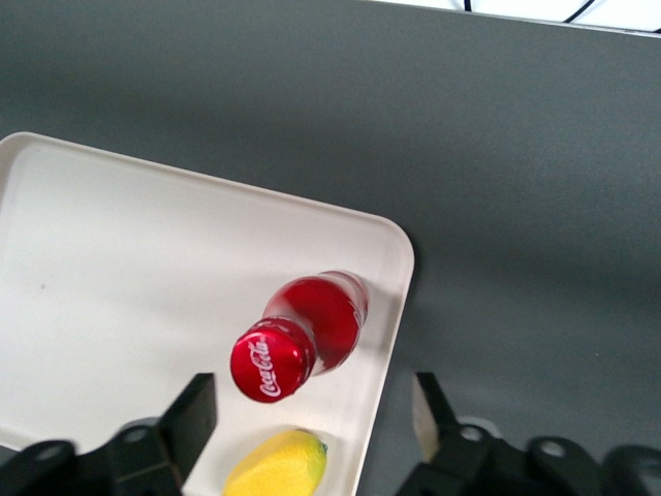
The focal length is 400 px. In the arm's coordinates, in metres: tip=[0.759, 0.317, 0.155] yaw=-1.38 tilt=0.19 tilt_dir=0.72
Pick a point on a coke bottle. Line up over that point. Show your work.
Coke bottle: at (306, 333)
Spot straight below the gripper: (319, 368)
Gap right in the picture ~ 0.000 m
Gap up in the picture ~ 0.021 m
Picture right, in the arm's axes = (cos(yaw), sin(yaw)) = (cos(-1.38), sin(-1.38)) = (0.190, -0.982)
Picture up, in the arm's axes = (-sin(yaw), cos(yaw)) = (0.982, 0.190)
Move = gap right * picture right + gap up * picture up = 0.000 * (0.190, -0.982) + 0.021 * (0.982, 0.190) = (0.021, 0.004) m
Target = tip + move = (0.759, 0.317) + (0.021, 0.004) = (0.780, 0.321) m
Distance to move = sqrt(0.021**2 + 0.004**2) = 0.021 m
Already lined up (within 0.02 m)? 0.021 >= 0.02, so no
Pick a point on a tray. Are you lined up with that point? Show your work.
Tray: at (138, 264)
Spot straight below the gripper: (319, 368)
Gap right in the picture ~ -0.174 m
Gap up in the picture ~ 0.051 m
Picture right, in the arm's axes = (cos(yaw), sin(yaw)) = (cos(-1.38), sin(-1.38)) = (0.190, -0.982)
Picture up, in the arm's axes = (-sin(yaw), cos(yaw)) = (0.982, 0.190)
Move = gap right * picture right + gap up * picture up = -0.174 * (0.190, -0.982) + 0.051 * (0.982, 0.190) = (0.017, 0.181) m
Target = tip + move = (0.759, 0.317) + (0.017, 0.181) = (0.776, 0.498) m
Distance to move = sqrt(0.017**2 + 0.181**2) = 0.182 m
Lined up (within 0.02 m)? 0.182 >= 0.02, so no
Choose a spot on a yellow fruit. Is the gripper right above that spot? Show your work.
Yellow fruit: at (285, 465)
Spot straight below the gripper: (319, 368)
Gap right in the picture ~ -0.040 m
Gap up in the picture ~ -0.093 m
Picture right, in the arm's axes = (cos(yaw), sin(yaw)) = (cos(-1.38), sin(-1.38)) = (0.190, -0.982)
Picture up, in the arm's axes = (-sin(yaw), cos(yaw)) = (0.982, 0.190)
Move = gap right * picture right + gap up * picture up = -0.040 * (0.190, -0.982) + (-0.093) * (0.982, 0.190) = (-0.099, 0.022) m
Target = tip + move = (0.759, 0.317) + (-0.099, 0.022) = (0.660, 0.339) m
Distance to move = sqrt((-0.099)**2 + 0.022**2) = 0.101 m
Lined up (within 0.02 m)? 0.101 >= 0.02, so no
